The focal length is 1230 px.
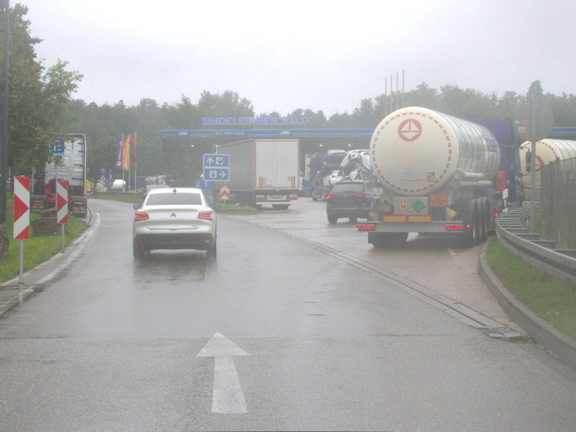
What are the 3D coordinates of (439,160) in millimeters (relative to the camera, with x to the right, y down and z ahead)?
(3417, -1242, 27940)

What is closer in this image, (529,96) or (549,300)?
(549,300)

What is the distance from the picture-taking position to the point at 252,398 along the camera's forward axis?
896 centimetres

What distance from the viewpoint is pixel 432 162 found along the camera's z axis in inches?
1101

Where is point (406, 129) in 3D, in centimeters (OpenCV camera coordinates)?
(272, -197, 2817)

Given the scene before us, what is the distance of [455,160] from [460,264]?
5.02 m

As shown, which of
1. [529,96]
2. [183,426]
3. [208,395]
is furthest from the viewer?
[529,96]

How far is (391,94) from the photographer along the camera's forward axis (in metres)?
28.3

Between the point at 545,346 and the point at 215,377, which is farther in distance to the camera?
the point at 545,346

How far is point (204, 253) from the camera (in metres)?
25.1

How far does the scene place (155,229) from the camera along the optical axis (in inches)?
985

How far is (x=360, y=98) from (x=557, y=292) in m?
13.9

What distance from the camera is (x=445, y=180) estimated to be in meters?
27.9

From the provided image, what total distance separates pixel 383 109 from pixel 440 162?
1.78 meters

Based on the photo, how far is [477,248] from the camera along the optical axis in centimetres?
2768

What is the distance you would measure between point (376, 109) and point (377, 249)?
317 cm

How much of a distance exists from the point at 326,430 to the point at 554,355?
165 inches

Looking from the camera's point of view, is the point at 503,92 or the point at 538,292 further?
the point at 503,92

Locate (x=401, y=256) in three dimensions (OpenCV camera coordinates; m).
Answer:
(2.40, 0.85, 25.99)

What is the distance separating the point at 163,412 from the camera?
337 inches

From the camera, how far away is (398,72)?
28.2 metres

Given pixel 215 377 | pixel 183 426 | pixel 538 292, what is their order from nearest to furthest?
pixel 183 426 → pixel 215 377 → pixel 538 292

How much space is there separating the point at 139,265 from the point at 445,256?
7.47m
